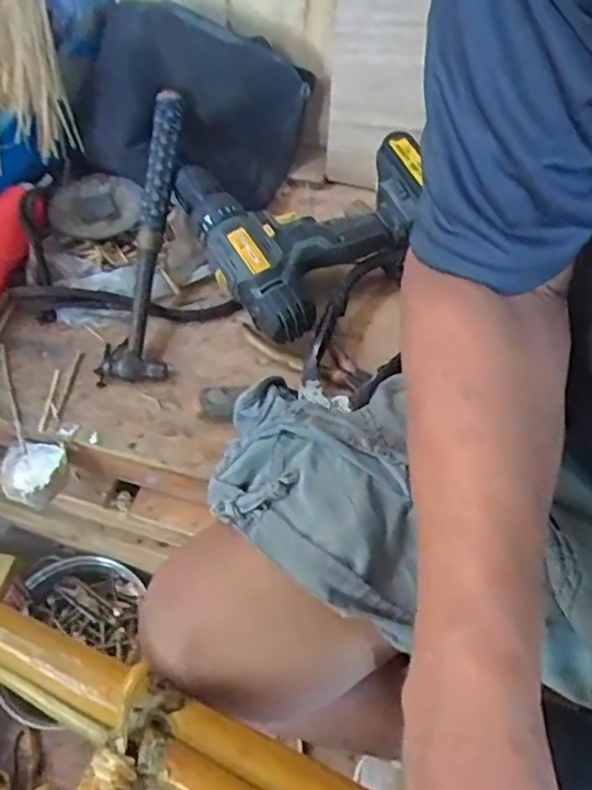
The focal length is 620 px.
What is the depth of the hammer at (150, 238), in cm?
58.0
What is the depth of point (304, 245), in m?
0.537
